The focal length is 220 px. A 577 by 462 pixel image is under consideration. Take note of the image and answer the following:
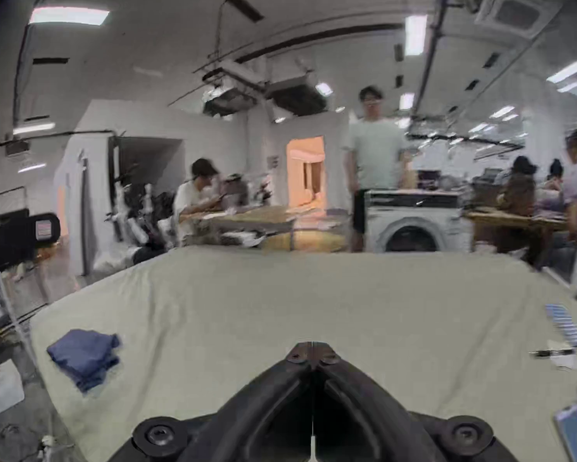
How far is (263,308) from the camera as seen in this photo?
0.58m

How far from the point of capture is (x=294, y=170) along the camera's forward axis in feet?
21.42

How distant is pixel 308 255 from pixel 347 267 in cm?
26.1

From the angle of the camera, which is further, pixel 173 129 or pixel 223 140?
pixel 223 140

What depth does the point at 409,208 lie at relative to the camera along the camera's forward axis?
1.15 metres

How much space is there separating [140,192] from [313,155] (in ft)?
15.77

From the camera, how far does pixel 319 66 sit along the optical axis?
6014 mm

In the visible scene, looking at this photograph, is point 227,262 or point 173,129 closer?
point 227,262

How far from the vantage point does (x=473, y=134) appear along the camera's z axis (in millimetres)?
5474

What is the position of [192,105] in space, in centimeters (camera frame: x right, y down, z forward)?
(-273.7, -353.7, 526.0)

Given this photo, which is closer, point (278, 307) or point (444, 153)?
point (278, 307)

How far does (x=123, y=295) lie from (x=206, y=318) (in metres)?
0.43

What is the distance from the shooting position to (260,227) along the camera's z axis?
1.32 meters

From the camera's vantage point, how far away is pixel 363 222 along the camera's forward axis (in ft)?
5.91

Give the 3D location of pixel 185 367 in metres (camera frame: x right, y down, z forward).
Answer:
(-0.212, 0.264, 0.355)

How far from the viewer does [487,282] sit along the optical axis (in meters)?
0.52

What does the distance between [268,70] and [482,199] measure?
6437 millimetres

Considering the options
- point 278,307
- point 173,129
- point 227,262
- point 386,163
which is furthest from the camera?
point 173,129

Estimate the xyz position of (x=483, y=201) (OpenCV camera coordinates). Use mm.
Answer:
(1368, -241, 1141)

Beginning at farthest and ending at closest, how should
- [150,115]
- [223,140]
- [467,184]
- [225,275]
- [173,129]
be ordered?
1. [223,140]
2. [173,129]
3. [150,115]
4. [467,184]
5. [225,275]

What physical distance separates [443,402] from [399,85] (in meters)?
8.65

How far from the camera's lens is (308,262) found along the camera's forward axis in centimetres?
94.7

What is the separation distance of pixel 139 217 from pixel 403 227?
3.24m
